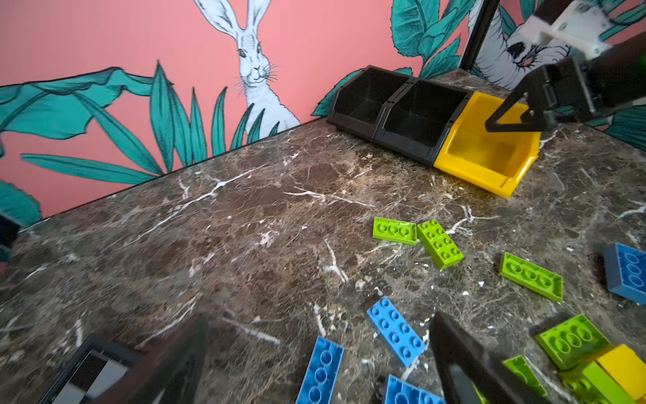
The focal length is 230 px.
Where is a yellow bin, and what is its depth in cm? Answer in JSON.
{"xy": [490, 159], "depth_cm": 44.4}
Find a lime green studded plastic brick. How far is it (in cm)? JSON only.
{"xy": [519, 271], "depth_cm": 30.4}
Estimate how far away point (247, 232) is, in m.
0.38
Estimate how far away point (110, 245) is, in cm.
38.1
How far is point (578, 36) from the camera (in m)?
0.25
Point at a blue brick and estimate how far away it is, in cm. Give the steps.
Pixel: (317, 388)
Edges: (306, 369), (336, 379)
Span in the image = √((336 − 306)² + (379 − 369)²) = 32 px
True span ≈ 3.3 cm
Distance from the camera = focal length × true span ÷ span in the image = 230 × 3.3 ÷ 32 = 23.7 cm
